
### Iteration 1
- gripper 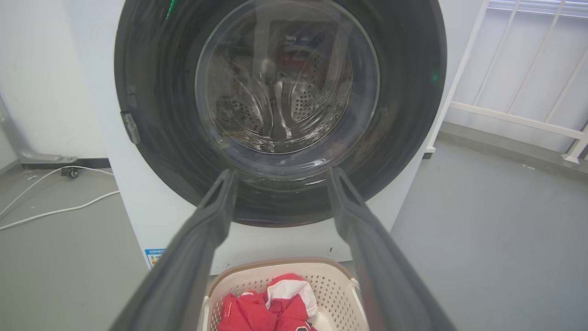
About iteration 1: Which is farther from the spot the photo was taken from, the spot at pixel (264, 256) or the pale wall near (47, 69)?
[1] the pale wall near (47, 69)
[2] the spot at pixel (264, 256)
1
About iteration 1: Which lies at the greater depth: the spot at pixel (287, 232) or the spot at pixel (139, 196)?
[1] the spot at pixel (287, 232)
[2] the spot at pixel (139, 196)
1

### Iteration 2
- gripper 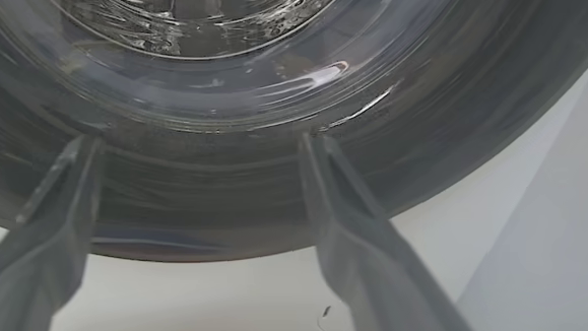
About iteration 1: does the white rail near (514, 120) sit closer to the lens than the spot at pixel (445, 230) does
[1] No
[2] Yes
1
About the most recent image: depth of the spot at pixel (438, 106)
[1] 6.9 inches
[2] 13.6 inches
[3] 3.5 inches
2
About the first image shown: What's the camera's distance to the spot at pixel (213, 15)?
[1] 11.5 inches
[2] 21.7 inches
1
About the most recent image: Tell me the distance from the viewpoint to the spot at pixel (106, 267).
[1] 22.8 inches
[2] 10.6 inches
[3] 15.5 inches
3
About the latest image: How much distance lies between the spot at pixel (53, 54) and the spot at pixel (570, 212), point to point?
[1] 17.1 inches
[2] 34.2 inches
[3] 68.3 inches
2
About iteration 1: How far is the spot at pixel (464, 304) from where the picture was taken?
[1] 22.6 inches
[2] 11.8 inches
1
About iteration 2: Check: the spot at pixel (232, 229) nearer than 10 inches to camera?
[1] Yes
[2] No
2
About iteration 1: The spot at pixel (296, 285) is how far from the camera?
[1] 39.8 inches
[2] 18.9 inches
2
